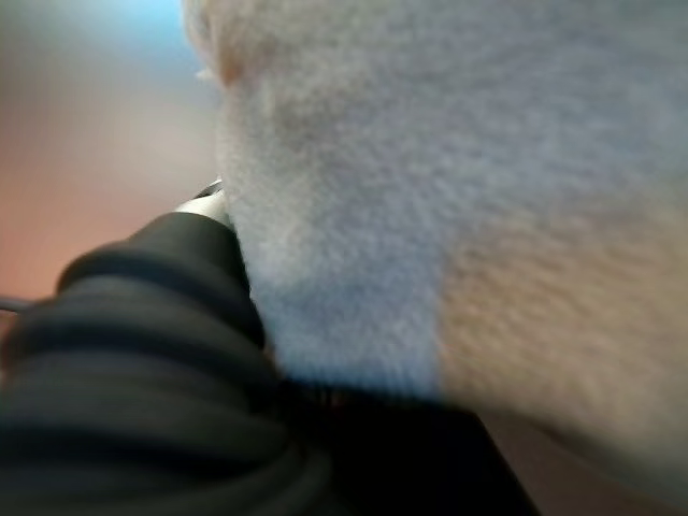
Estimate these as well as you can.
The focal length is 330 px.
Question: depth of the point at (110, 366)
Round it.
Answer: Approximately 0.04 m

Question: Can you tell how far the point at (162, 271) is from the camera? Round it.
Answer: Approximately 0.05 m

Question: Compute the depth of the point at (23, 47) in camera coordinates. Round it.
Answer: Approximately 0.57 m

